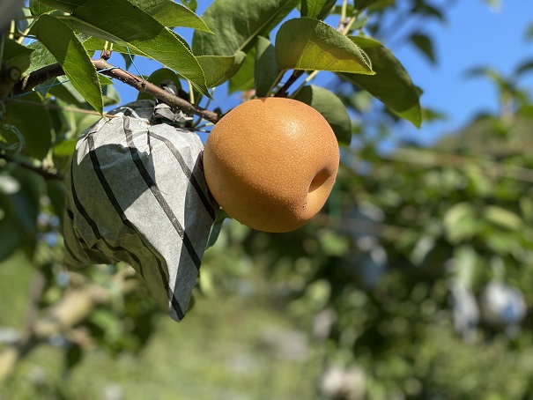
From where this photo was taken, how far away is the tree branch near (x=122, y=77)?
Around 68.3 cm
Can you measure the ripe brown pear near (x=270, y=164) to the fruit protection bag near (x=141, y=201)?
Around 9.4 cm
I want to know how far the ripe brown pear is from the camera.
Around 65.9 cm
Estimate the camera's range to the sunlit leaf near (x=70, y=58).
Around 63.3 cm
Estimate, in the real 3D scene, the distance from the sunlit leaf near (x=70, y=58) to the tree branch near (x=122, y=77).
Around 5.7 cm
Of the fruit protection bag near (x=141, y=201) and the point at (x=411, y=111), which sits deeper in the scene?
The point at (x=411, y=111)
